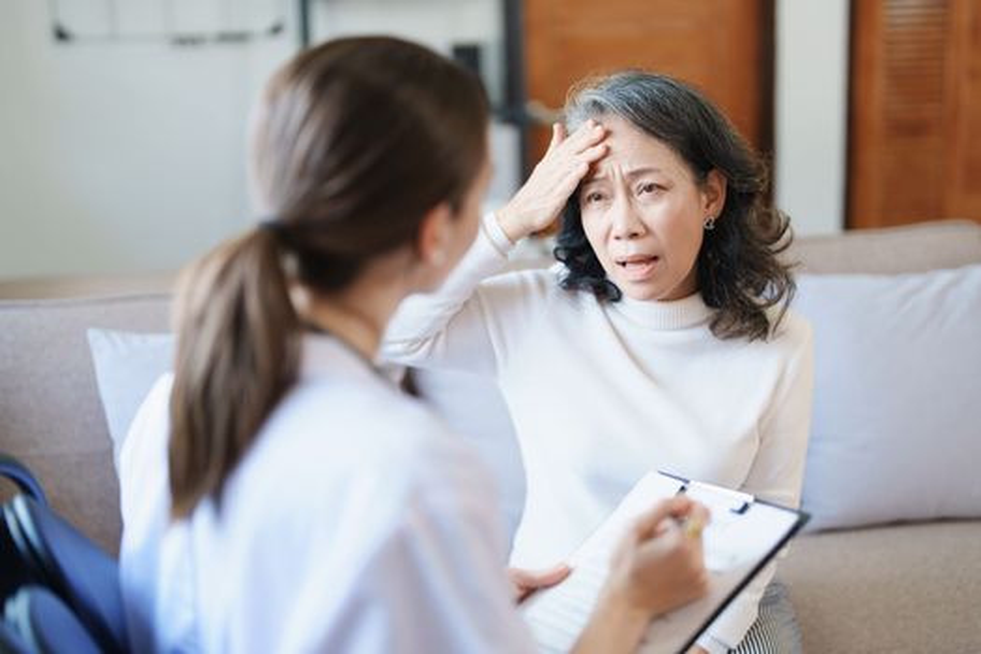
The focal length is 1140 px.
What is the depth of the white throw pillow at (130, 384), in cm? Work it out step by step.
Opposite edges: (88, 329), (116, 464)
Physical size ≈ 20.6 cm
Apparent size = √((116 − 88)² + (464 − 329)²) = 138 px
Distance = focal length × physical size / apparent size = 1140 × 20.6 / 138 = 170.2 cm
